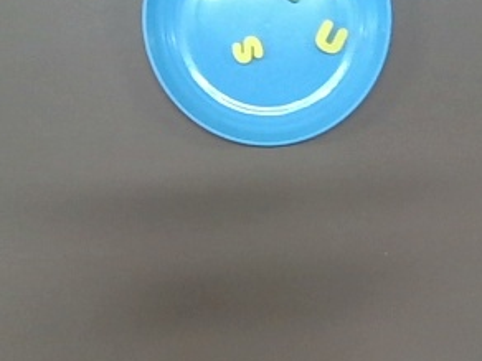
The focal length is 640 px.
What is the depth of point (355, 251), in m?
0.579
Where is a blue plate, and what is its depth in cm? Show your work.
Pixel: (266, 4)
Endpoints: (142, 18), (390, 18)
Apparent span = 390 − 142 = 248 px
True span ≈ 19.8 cm
Depth = focal length × true span ÷ apparent span = 640 × 19.8 ÷ 248 = 51.1 cm
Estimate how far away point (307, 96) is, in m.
0.538
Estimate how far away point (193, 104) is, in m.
0.529
